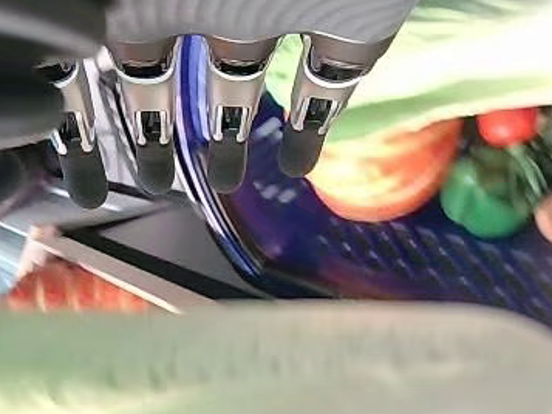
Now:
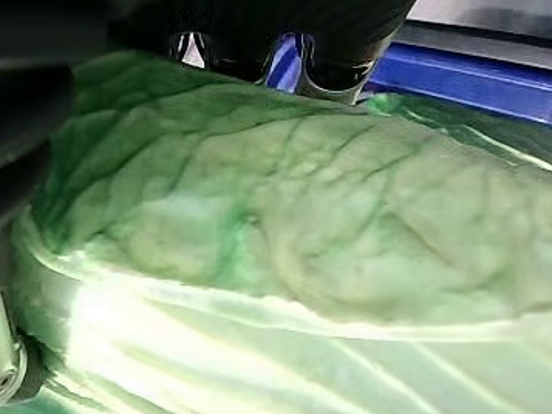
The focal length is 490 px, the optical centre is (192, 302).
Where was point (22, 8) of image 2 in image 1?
on the gripper
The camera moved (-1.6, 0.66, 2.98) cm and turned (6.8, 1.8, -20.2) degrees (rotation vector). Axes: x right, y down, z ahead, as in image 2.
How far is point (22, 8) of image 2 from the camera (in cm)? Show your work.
In image 1: it moves with the camera, so can't triangulate
Depth ~ 4.7 cm
